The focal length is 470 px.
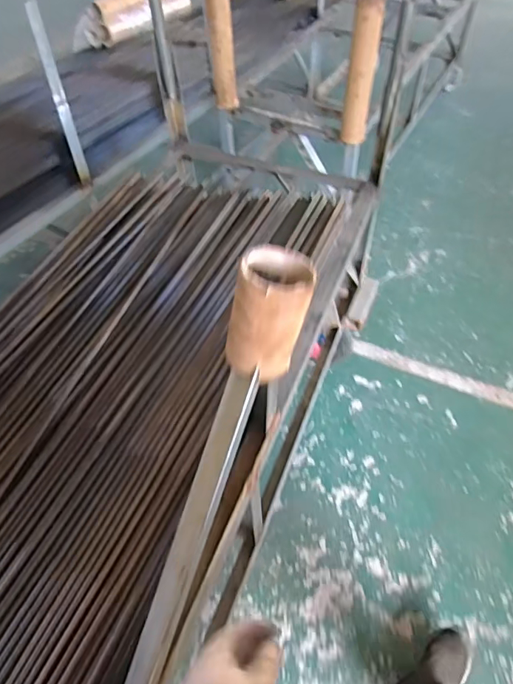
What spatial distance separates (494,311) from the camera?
2.100 meters

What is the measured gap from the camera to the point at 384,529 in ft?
5.000

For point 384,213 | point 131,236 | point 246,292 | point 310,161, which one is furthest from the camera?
point 384,213

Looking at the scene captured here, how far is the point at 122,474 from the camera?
677mm

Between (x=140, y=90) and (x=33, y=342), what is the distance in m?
1.400

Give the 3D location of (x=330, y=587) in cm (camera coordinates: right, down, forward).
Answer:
(22.3, 73.7, 141.8)

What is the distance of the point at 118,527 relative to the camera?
2.053 ft

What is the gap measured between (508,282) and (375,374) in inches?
33.97

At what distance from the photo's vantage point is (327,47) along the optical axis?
2510mm

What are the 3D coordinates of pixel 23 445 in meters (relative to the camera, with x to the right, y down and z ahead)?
(-0.360, 0.159, 0.730)

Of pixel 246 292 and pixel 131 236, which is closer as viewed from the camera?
pixel 246 292

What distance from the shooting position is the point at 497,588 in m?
1.421

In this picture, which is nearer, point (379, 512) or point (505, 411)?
point (379, 512)

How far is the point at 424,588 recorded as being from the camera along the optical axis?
4.621 feet

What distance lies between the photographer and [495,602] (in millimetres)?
1395

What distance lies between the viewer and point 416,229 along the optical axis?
243.2 centimetres

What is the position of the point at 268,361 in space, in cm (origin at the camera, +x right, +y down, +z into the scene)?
(1.5, 2.3, 56.7)

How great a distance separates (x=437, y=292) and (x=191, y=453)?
1.799 meters

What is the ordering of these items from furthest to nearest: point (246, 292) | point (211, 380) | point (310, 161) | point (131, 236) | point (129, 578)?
1. point (310, 161)
2. point (131, 236)
3. point (211, 380)
4. point (129, 578)
5. point (246, 292)

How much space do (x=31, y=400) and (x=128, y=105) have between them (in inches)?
58.59

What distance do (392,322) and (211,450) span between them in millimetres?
1586

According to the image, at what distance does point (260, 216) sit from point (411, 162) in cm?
192.5

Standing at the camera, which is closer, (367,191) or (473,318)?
(367,191)
